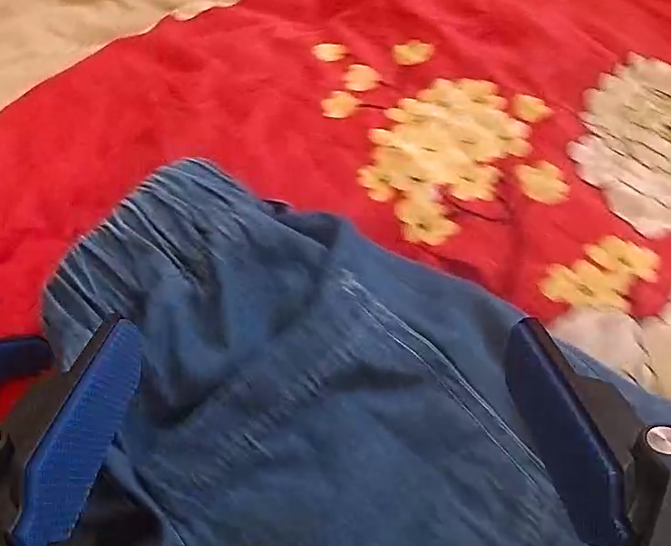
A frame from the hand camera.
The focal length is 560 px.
Input: Tell me how far into the scene pixel (199, 215) sits, measured from the camera.
Output: Around 16.4 centimeters.
Input: Camera distance of pixel (455, 507)?
Output: Around 15.0 centimeters.
Input: Please tell me the depth of pixel (439, 317) as seen from the camera.
Output: Around 17.3 centimeters.
Input: Please compare pixel (126, 375) and pixel (615, 182) and say which is nearer to the camera.
Output: Pixel (126, 375).
